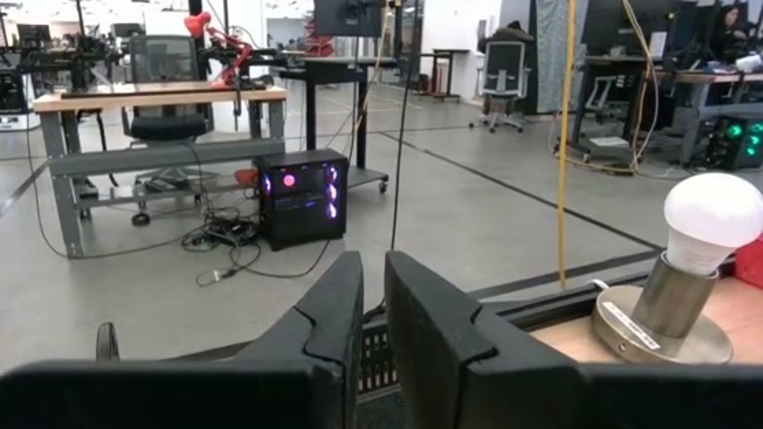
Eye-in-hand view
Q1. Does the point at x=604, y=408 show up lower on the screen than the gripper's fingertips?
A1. Yes.

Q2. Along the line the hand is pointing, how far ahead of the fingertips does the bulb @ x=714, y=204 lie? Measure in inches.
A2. 7.7 inches.

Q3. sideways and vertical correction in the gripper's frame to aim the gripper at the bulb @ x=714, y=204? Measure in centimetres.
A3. Right by 26.4 centimetres; down by 6.3 centimetres.

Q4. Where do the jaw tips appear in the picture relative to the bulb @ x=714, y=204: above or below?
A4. Below.

